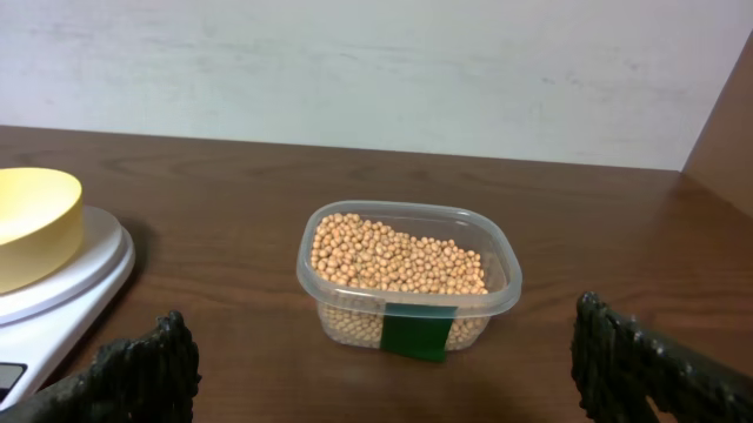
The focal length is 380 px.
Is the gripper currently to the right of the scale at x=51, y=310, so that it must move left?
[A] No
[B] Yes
B
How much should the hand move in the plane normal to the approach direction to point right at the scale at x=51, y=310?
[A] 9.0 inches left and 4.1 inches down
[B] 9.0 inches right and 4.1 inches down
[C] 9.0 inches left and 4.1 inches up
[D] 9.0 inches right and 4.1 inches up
A
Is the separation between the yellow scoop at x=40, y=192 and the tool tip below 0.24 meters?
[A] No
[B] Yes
A
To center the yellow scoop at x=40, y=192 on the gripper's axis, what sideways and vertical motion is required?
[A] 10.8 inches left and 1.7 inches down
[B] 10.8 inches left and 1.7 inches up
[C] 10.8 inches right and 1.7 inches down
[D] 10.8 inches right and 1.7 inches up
A
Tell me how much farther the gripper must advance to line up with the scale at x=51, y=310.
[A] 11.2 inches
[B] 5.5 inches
B
